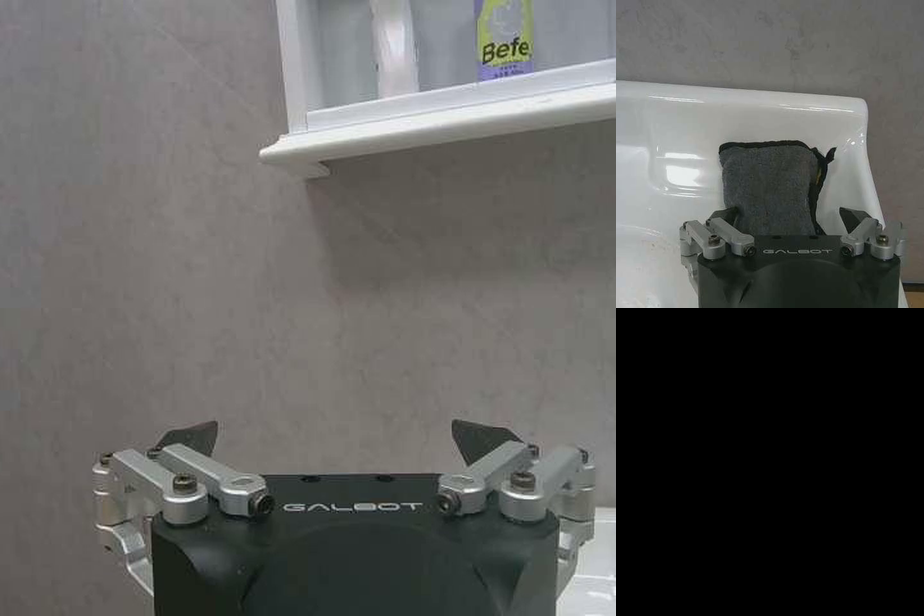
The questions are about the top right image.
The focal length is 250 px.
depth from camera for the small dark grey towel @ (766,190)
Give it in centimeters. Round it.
around 20 cm
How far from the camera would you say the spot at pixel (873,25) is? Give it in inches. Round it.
around 8 in
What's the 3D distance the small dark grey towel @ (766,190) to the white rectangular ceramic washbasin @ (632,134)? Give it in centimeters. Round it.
around 16 cm
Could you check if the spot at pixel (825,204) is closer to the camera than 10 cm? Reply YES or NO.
NO
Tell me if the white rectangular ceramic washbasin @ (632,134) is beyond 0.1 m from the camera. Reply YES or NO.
YES
